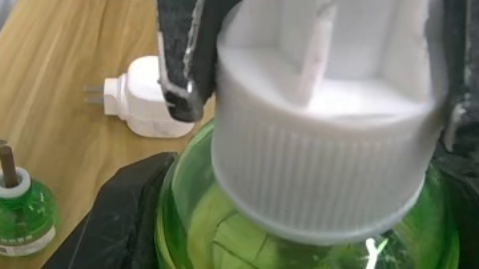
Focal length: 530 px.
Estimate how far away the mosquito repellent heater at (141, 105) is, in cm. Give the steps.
True size: about 5.5 cm
Endpoints: (124, 72), (159, 138)
Size in pixels = sqrt((159 - 124)^2 + (138 - 72)^2) = 75 px
Distance = focal length * true size / size in pixels = 530 * 5.5 / 75 = 38.9 cm
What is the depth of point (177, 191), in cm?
7.2
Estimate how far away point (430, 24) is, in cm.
5.7
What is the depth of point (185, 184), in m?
0.071
